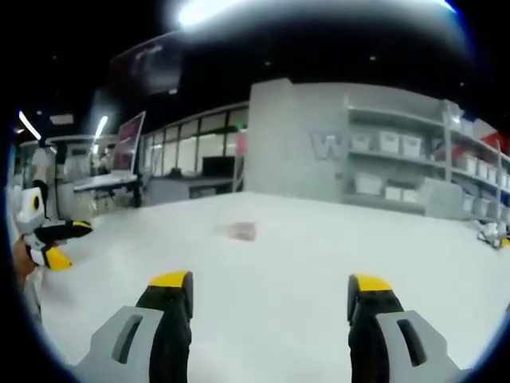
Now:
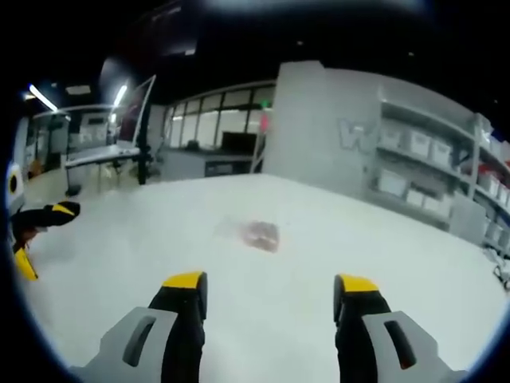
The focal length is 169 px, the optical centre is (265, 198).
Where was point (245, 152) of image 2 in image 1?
[225, 175]
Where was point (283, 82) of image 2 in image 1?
[255, 102]
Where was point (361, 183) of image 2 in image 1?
[338, 188]
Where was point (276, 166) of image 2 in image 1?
[257, 184]
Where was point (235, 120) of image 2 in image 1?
[213, 145]
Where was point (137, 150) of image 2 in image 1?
[135, 177]
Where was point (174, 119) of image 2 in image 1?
[155, 148]
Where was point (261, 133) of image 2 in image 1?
[239, 155]
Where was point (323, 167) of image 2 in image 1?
[301, 180]
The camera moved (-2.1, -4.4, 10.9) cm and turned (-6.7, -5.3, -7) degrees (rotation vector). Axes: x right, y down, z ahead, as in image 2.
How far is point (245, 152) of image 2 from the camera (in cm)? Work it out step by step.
In image 1: (225, 175)
Lens distortion: small
Without the rotation = (225, 175) rotated by (6.7, 5.3, 7) degrees = (245, 151)
Shift in y = 151 - 152 = -1 px, too small to triangulate
Estimated depth ≈ 286.6 cm
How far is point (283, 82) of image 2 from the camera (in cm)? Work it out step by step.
In image 1: (255, 102)
Lens distortion: too large to triangulate
Estimated depth ≈ 248.9 cm
